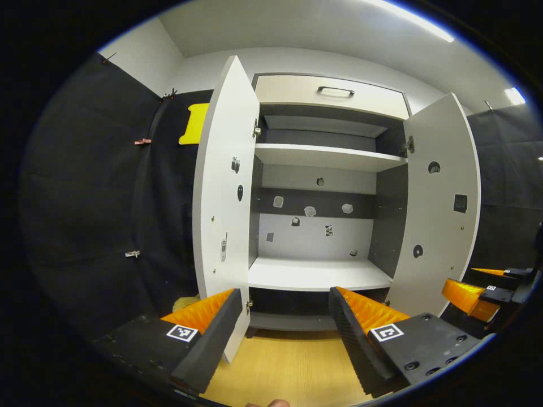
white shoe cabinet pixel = 318,271
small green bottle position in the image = Not found
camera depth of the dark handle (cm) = 40.9
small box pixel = Not in frame
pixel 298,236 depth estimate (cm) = 73.5
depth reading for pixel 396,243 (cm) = 49.4
